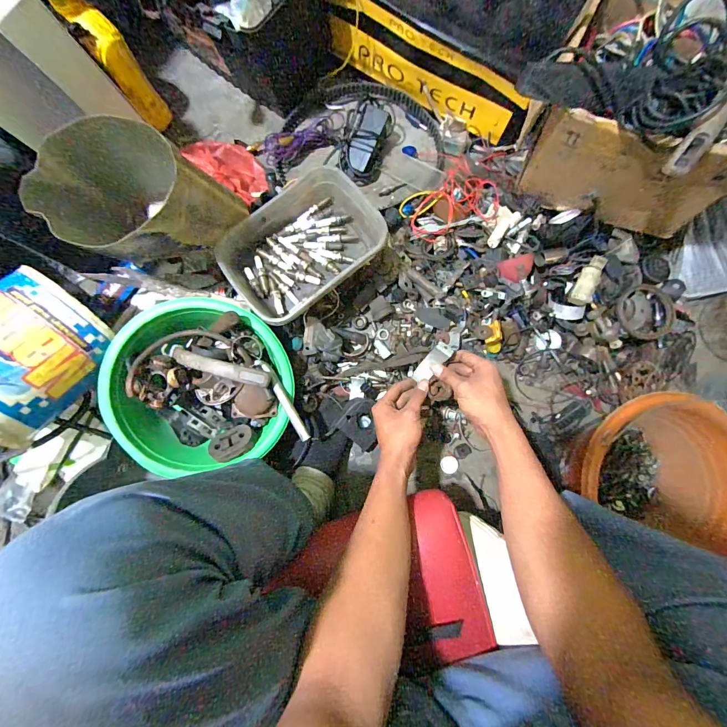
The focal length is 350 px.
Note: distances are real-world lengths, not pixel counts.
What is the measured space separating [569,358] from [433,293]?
0.877ft

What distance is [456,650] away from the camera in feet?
1.395

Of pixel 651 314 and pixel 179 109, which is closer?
pixel 651 314

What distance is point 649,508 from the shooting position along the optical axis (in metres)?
0.599

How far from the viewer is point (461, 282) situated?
2.031 feet

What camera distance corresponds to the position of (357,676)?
280 mm

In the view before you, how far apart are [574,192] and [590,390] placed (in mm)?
334

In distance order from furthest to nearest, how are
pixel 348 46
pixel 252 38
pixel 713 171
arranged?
pixel 348 46
pixel 252 38
pixel 713 171

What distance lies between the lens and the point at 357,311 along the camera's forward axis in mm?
663

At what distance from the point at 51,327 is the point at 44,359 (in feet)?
0.142

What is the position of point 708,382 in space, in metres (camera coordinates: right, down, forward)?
(0.608, 0.033, 0.624)

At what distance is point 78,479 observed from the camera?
556 millimetres

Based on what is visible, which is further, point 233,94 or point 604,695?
point 233,94

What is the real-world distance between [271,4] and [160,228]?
410mm

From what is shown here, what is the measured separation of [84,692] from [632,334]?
30.21 inches

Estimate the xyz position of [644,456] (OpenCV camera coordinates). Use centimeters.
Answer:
(48.1, 15.9, 60.5)

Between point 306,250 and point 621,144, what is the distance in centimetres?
45.4

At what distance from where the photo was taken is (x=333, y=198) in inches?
23.87

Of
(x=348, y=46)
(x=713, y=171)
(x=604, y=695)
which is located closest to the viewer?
(x=604, y=695)

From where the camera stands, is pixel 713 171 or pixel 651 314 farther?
pixel 651 314

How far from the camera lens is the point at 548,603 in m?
0.341

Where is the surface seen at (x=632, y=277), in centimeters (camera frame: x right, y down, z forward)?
(45.4, -14.4, 59.7)

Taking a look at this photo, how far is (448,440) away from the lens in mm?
644
